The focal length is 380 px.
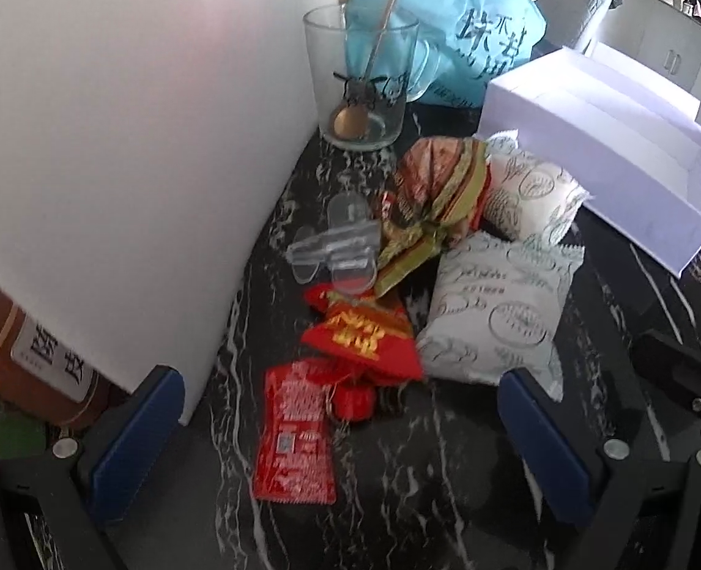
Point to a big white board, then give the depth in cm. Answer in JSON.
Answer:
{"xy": [98, 107], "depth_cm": 10.0}

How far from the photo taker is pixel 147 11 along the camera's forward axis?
0.335 ft

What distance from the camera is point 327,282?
0.224 metres

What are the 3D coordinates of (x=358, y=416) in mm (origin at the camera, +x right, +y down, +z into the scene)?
(4, 62, 171)

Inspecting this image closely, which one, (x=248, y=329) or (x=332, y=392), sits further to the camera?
(x=248, y=329)

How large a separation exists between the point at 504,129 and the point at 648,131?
9.74 inches

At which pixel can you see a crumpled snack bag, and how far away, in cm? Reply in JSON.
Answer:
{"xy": [440, 192], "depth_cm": 18.7}

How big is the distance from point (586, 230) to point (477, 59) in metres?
0.170

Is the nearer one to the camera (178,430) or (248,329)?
(178,430)

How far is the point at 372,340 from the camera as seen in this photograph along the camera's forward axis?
16.5 centimetres

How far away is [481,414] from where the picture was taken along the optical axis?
0.591 ft

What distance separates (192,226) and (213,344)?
68mm

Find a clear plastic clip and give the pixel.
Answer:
[336, 247]

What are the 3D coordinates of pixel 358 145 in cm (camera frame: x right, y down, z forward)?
(0.7, -11.4, 29.5)

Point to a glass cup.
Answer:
(361, 76)

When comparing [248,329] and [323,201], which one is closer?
[248,329]

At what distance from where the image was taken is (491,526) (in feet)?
0.481

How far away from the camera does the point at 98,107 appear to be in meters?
0.100

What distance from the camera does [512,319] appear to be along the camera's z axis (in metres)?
0.162

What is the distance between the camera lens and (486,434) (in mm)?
174

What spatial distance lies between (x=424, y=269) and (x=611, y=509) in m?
0.192
